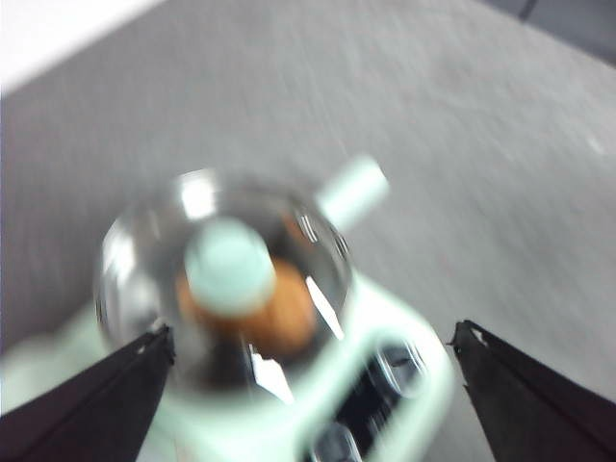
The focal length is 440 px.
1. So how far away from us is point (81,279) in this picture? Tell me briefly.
Looks like 405 mm.
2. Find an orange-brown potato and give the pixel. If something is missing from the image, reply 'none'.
(284,316)
